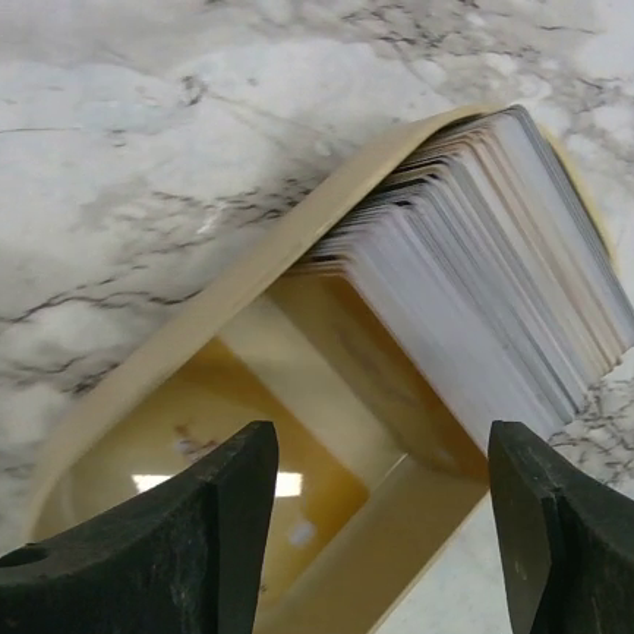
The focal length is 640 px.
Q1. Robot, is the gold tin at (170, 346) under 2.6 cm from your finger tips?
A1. No.

